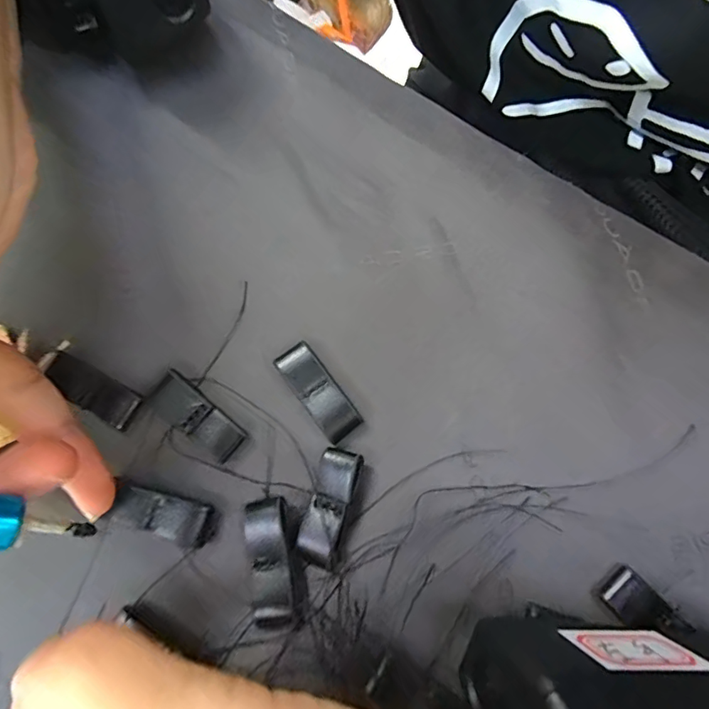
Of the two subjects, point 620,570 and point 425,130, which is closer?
point 620,570

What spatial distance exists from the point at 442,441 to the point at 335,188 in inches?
3.17

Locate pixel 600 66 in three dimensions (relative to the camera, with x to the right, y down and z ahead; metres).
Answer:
(0.103, -0.120, 0.200)

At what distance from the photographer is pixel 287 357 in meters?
0.134

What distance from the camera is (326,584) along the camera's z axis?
0.119 metres

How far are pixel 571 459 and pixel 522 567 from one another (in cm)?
3.1

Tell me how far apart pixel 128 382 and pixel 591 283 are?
0.438 ft

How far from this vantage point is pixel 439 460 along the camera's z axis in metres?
0.128

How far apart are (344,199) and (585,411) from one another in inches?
3.57

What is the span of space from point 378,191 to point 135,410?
9.4 cm

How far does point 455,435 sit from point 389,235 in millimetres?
61

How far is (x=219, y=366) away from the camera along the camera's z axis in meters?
0.137

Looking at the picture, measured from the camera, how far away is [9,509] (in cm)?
9.4

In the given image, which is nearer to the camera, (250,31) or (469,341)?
(469,341)

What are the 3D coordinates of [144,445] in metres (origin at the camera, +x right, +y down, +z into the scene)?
(-0.057, 0.025, 0.130)

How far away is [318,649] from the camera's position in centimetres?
11.5

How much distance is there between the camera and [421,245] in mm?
141

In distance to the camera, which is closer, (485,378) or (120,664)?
(120,664)

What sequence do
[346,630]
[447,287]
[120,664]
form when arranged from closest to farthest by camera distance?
[120,664] < [346,630] < [447,287]

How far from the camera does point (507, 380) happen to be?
128 mm

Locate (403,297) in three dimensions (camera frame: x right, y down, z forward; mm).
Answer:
(14, -17, 140)

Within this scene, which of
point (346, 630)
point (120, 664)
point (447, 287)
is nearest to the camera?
point (120, 664)

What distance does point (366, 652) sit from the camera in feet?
0.377
